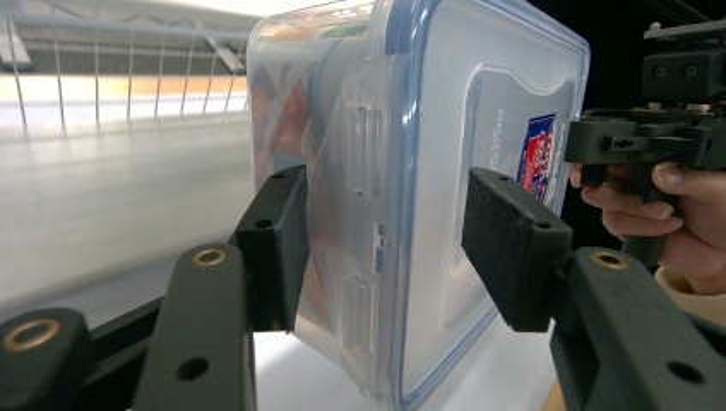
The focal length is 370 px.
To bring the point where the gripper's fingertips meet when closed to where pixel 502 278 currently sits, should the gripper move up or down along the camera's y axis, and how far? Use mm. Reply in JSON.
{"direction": "down", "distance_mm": 22}

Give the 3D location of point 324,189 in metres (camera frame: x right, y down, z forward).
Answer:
(-0.013, -0.005, 0.123)

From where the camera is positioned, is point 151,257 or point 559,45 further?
point 151,257

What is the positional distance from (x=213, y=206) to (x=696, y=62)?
1.245 feet

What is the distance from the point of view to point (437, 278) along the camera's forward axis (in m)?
0.137

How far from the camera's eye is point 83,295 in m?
0.249

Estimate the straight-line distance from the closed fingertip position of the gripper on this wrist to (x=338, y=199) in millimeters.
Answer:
16

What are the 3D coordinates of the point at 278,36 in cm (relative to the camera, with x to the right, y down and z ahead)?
(-3.1, -6.1, 13.3)

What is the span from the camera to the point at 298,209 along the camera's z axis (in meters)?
0.100

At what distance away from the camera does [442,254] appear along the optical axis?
0.137 meters

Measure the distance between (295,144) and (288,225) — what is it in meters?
0.054

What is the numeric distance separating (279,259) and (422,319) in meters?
0.072

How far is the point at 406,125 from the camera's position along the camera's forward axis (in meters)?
0.096

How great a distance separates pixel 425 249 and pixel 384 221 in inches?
0.99

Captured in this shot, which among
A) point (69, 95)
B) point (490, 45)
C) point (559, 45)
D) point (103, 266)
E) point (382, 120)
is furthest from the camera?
point (69, 95)

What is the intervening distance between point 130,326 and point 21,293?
236 millimetres

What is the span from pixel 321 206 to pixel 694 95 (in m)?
0.268

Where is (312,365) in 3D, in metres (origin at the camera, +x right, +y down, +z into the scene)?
(-0.040, 0.126, 0.292)

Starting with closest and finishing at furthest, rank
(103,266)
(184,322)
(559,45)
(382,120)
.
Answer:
(184,322), (382,120), (559,45), (103,266)

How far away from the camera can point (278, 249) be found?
0.081m

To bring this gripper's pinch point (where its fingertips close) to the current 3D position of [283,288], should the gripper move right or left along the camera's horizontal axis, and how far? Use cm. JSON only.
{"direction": "left", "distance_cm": 2.2}

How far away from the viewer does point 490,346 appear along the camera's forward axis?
403 mm

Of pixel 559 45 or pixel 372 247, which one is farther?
pixel 559 45

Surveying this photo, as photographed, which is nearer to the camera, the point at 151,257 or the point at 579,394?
the point at 579,394

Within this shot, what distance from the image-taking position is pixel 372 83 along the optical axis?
0.097 m

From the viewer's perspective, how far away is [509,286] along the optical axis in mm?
87

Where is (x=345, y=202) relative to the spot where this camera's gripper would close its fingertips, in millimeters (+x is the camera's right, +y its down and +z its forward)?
(-10, 4, 7)
